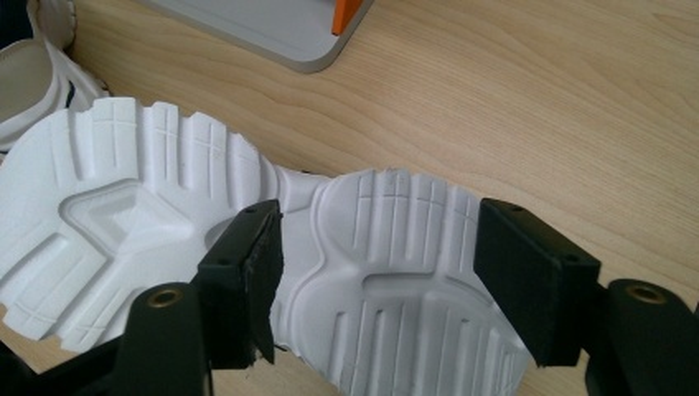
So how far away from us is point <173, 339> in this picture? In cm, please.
5.6 cm.
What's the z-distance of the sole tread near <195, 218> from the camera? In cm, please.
Close to 12.5 cm.
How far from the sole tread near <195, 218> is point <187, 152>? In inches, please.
Around 0.9 in, point to point.
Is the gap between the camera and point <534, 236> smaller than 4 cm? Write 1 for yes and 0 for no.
0
